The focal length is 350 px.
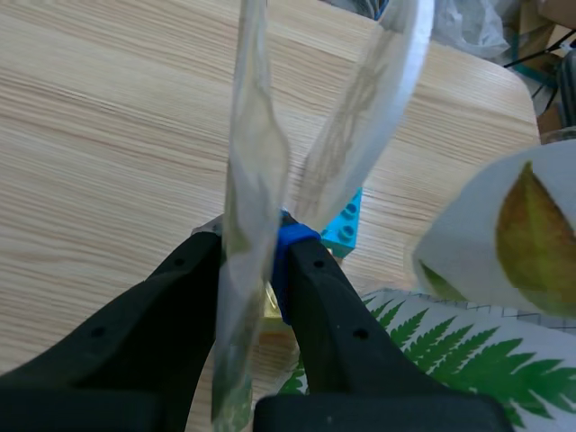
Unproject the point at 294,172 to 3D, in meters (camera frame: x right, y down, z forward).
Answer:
(0.001, -0.031, 0.259)

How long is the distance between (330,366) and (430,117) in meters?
0.30

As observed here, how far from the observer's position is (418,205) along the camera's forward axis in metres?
0.27

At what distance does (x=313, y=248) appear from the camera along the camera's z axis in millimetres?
103

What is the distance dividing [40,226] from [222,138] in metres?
0.13

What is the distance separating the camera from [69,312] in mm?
185

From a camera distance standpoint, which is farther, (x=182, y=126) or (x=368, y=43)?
(x=368, y=43)

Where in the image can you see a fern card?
(432, 361)

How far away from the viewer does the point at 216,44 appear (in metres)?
0.30

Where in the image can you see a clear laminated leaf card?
(245,172)

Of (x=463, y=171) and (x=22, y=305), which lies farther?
(x=463, y=171)

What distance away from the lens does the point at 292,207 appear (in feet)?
0.81

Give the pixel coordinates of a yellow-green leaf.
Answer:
(531, 234)

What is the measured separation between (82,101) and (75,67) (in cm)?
3.2

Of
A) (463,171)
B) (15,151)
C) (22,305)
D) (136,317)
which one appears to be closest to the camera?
(136,317)

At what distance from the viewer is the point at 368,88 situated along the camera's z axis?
0.503 ft

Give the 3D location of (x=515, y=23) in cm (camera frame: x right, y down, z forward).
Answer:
(111.7, -95.9, 174.3)

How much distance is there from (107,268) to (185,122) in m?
0.12

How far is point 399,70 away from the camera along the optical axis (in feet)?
0.38

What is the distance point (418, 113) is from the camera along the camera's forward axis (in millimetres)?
319
